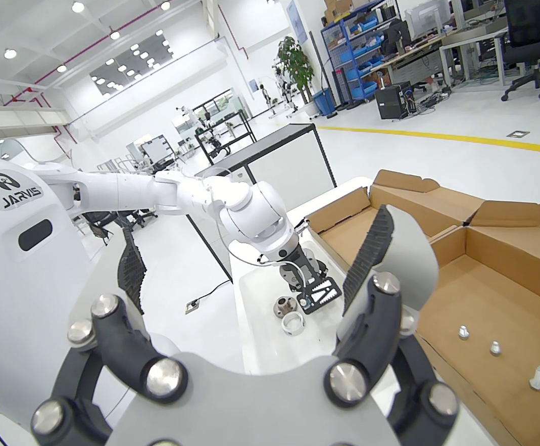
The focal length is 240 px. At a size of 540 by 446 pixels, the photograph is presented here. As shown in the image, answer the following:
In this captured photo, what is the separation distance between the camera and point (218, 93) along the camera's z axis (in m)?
6.153

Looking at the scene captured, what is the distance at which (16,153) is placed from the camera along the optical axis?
5.037 metres

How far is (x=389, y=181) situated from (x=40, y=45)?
7.064m

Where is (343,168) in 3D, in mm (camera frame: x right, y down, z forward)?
(856, -650, 2927)

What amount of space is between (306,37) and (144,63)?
13.431ft

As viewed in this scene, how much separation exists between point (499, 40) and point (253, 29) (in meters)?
5.320

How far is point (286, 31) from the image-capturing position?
593.5 cm

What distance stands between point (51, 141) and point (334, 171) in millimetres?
6866

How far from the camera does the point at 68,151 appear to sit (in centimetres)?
600.9

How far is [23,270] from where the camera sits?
28.2 cm

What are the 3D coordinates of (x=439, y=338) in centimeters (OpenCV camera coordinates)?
(26.1, 17.9, 37.8)

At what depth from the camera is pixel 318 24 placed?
438.6 centimetres

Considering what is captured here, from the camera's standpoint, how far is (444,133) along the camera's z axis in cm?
249.5

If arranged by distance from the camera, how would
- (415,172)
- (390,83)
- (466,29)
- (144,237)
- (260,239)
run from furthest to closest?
(144,237)
(390,83)
(466,29)
(415,172)
(260,239)

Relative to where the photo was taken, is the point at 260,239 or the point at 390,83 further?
the point at 390,83

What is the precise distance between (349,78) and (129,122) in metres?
5.414

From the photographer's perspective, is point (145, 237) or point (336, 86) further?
point (336, 86)

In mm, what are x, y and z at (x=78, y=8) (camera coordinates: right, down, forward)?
(-3543, -3961, 3935)

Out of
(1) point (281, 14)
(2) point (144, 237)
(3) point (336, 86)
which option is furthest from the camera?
(1) point (281, 14)

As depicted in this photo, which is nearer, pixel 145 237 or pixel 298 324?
pixel 298 324

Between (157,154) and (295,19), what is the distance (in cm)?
404.9

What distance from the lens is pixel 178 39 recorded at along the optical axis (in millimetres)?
5710

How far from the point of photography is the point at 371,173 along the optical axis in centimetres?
251.0
